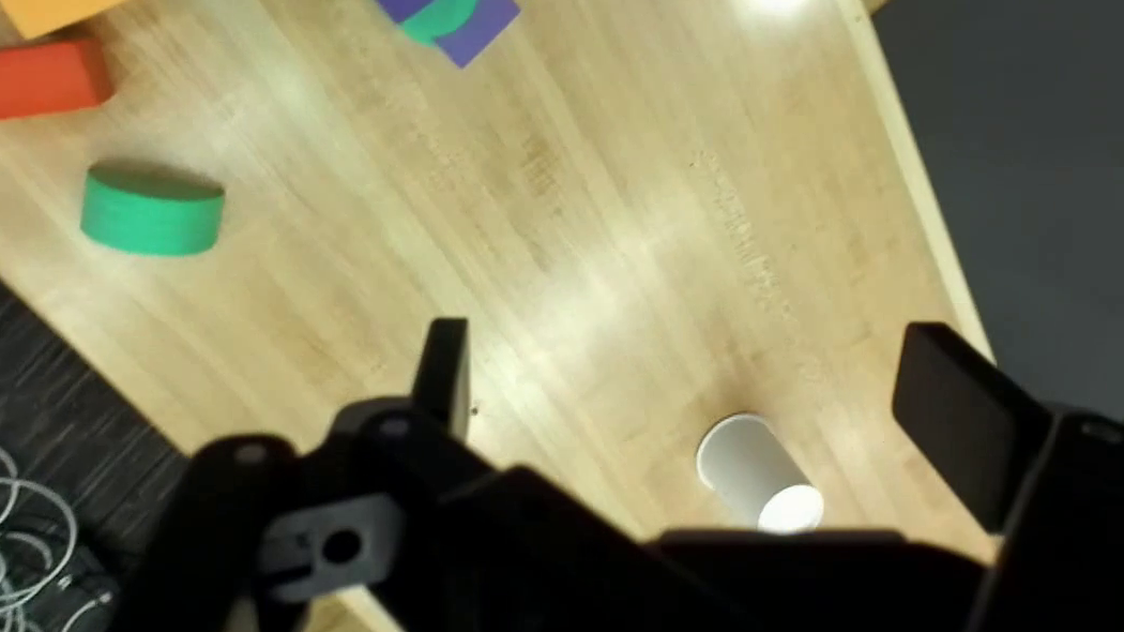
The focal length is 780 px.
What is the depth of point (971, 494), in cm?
13.6
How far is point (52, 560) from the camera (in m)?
1.43
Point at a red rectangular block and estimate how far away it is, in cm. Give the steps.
Pixel: (30, 80)
Endpoints: (16, 47), (26, 116)
Apparent span = √((26 − 16)² + (116 − 47)²) = 70 px
Real span ≈ 3.7 cm
Depth = focal length × real span / apparent span = 780 × 3.7 / 70 = 41.2 cm
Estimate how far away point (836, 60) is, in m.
0.63
